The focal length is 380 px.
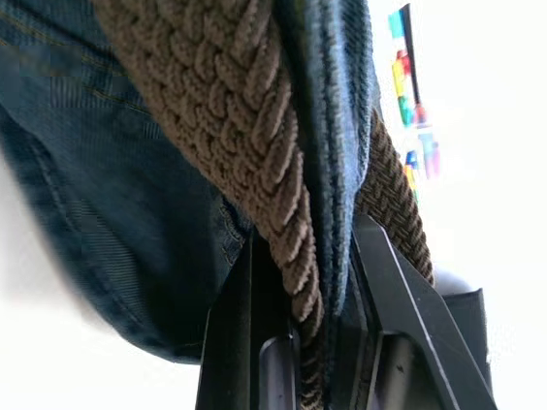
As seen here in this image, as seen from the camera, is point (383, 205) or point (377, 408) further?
point (383, 205)

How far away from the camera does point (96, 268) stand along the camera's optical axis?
119 mm

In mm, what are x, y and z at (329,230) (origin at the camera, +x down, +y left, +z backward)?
(4, -9, -60)

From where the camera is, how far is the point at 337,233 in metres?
0.06

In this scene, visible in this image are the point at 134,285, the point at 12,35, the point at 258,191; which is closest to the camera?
the point at 258,191

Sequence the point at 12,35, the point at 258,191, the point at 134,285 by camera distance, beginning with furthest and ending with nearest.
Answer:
1. the point at 134,285
2. the point at 12,35
3. the point at 258,191

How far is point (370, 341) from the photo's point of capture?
0.193 feet

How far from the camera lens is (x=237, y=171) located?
62mm

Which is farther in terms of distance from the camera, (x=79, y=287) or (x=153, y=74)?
(x=79, y=287)

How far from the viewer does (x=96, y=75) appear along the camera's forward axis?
111 mm

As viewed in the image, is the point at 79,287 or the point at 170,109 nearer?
the point at 170,109

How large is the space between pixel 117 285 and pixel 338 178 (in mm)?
95

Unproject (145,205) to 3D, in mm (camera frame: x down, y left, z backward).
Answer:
(0, 44, -129)

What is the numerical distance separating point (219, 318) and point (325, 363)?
0.067 ft

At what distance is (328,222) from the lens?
60 mm

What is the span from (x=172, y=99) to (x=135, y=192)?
0.07m

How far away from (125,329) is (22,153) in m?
0.06

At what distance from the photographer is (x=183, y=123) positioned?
6.5cm

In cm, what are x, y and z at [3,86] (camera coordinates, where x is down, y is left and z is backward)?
(-3.2, 7.2, -9.9)

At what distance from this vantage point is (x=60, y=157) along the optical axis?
110 mm

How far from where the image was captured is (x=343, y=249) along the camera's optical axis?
0.06 metres

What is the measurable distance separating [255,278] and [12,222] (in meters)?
0.08

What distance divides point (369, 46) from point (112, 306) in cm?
10.8
